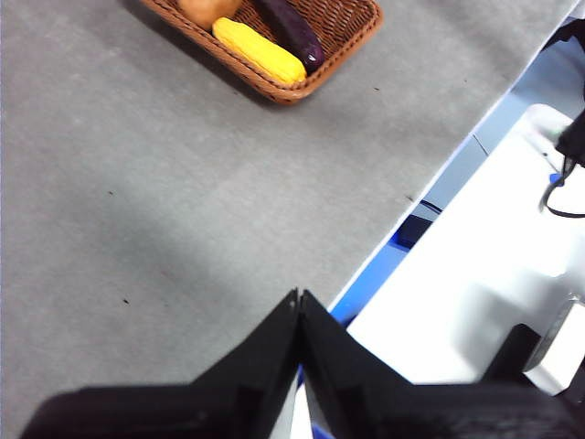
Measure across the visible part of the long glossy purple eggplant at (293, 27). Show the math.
Real span ≈ 4.2 cm
Edge pixels: (278, 39), (304, 20)
Span in pixels = √((304 - 278)² + (39 - 20)²) = 32 px
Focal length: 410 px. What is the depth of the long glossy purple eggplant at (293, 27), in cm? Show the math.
Distance = focal length × real span / span in pixels = 410 × 4.2 / 32 = 53.8 cm
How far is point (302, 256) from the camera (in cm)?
43.3
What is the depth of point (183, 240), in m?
0.430
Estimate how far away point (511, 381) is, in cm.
39.4
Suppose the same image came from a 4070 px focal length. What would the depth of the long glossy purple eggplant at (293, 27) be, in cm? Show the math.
Distance = focal length × real span / span in pixels = 4070 × 4.2 / 32 = 534.2 cm
